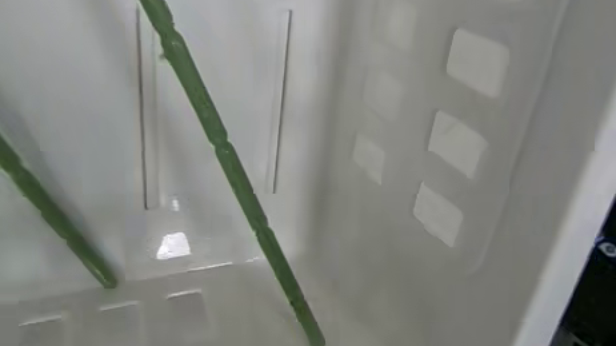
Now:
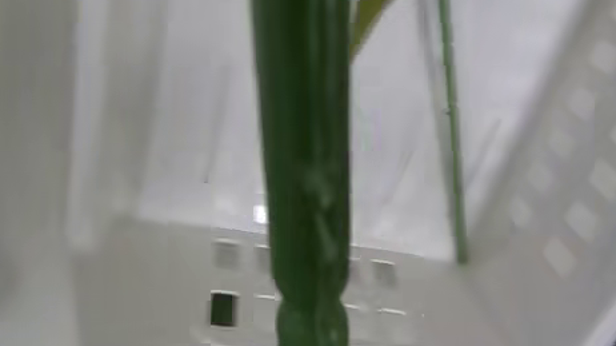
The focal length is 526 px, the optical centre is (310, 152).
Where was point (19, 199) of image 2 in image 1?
out of view
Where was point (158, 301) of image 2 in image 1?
out of view
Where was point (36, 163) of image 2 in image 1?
out of view
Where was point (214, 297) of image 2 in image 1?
out of view
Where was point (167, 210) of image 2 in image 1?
out of view
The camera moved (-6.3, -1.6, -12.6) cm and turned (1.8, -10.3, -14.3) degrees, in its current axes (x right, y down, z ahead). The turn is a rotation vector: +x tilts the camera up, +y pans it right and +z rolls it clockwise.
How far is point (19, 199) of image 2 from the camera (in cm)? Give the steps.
In image 1: out of view, so can't triangulate
Estimated depth ≈ 31.1 cm
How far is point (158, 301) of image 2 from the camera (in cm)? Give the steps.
In image 1: out of view, so can't triangulate
Estimated depth ≈ 28.1 cm
